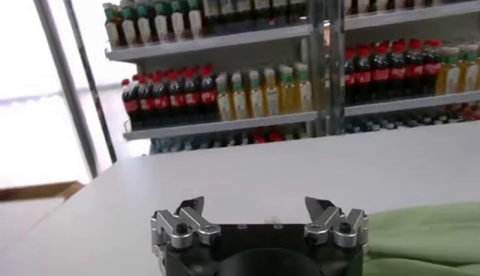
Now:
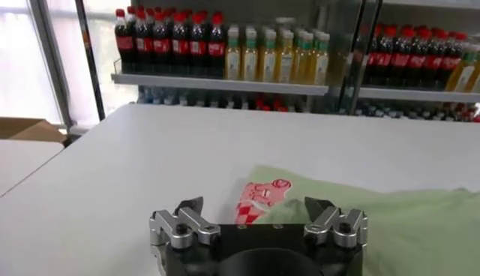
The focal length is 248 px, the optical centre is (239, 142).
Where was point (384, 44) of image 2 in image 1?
[361, 64]
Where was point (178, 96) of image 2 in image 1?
[183, 142]
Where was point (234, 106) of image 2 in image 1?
[234, 143]
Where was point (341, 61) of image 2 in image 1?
[323, 87]
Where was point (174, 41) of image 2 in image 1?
[171, 97]
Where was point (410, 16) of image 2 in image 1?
[387, 32]
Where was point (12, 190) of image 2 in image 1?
[21, 238]
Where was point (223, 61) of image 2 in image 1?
[216, 105]
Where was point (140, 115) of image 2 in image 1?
[130, 166]
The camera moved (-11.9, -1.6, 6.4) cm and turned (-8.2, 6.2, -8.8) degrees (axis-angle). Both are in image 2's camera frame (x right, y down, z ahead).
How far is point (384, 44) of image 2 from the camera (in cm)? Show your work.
Match in image 1: (361, 64)
Lens distortion: small
Without the rotation = (361, 64) rotated by (8.2, -6.2, 8.8) degrees = (347, 46)
Parallax in x = 347 - 384 = -37 px
Pixels from centre = 347 - 239 = 108 px
Depth = (focal length * move right - pixels from centre * move ahead) / parallax = (248 * (-11.9) - 108 * 6.4) / (-37) = (-2951.2 - 691.2) / (-37) = -3642.4 / (-37) = 98.4 cm
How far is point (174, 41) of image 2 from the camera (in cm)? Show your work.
Match in image 1: (171, 97)
Lens distortion: small
Without the rotation = (171, 97) rotated by (8.2, -6.2, 8.8) degrees = (149, 44)
Parallax in x = 149 - 174 = -25 px
Pixels from centre = 149 - 239 = -90 px
Depth = (focal length * move right - pixels from centre * move ahead) / parallax = (248 * (-11.9) - (-90) * 6.4) / (-25) = (-2951.2 - (-576)) / (-25) = -2375.2 / (-25) = 95.0 cm
